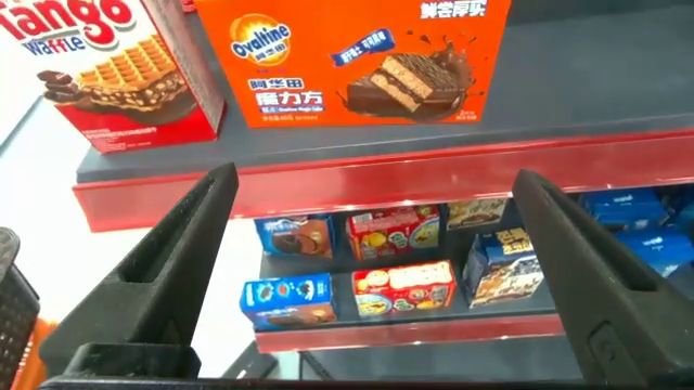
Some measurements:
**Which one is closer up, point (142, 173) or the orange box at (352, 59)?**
Should be the orange box at (352, 59).

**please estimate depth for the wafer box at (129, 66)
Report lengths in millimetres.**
The camera is 217 millimetres from the wafer box at (129, 66).

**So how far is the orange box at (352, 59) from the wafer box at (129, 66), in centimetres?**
~13.7 centimetres

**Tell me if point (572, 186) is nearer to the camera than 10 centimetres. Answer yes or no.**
No

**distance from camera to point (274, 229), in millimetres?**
585 millimetres.

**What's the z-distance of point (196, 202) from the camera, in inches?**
It's about 3.9 inches away.

